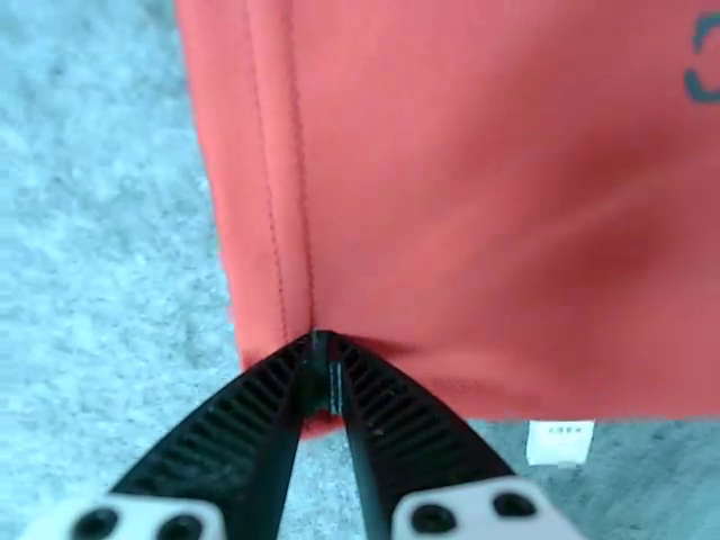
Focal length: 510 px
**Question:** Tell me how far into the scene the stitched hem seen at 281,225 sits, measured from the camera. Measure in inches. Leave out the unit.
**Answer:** 4.2

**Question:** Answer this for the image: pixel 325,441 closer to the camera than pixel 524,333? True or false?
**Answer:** false

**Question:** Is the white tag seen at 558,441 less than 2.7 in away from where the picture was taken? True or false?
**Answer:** false

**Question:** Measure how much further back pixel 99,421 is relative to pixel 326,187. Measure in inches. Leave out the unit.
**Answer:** 1.4

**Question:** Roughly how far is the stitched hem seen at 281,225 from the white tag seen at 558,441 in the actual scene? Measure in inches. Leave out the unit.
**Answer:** 4.0

